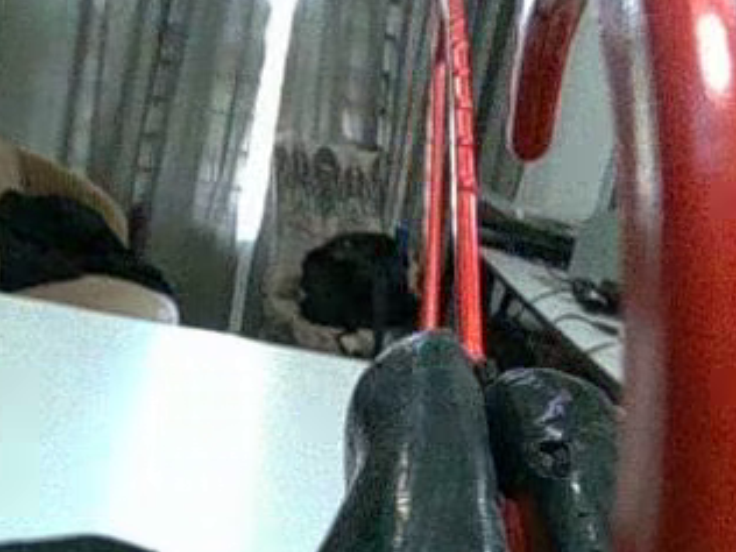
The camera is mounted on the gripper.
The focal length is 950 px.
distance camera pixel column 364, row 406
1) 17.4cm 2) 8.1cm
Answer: 2
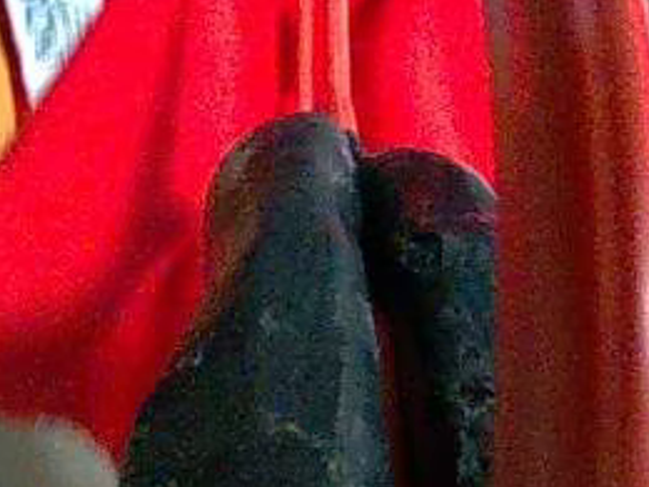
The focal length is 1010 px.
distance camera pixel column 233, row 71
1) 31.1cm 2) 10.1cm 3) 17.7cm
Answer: 3
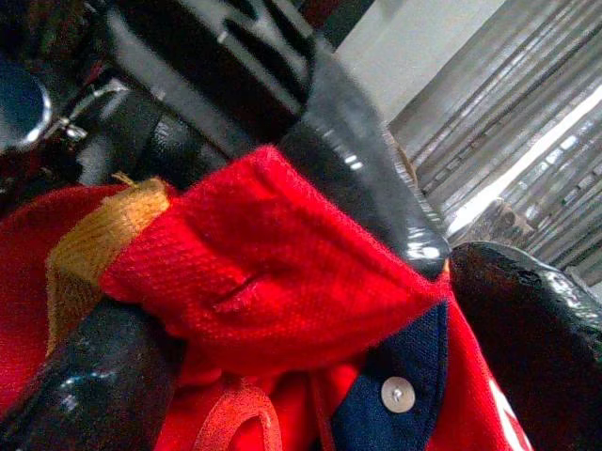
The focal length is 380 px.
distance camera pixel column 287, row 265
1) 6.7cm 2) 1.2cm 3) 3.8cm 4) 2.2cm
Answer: 1
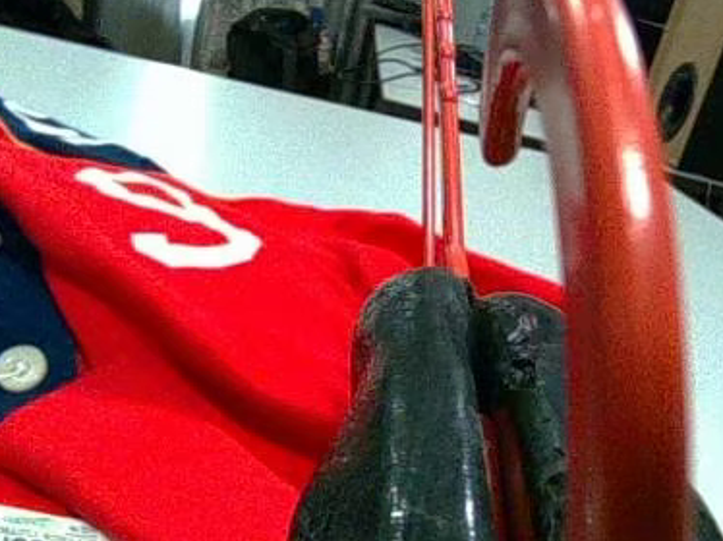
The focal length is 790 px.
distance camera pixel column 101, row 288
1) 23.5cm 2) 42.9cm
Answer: 1
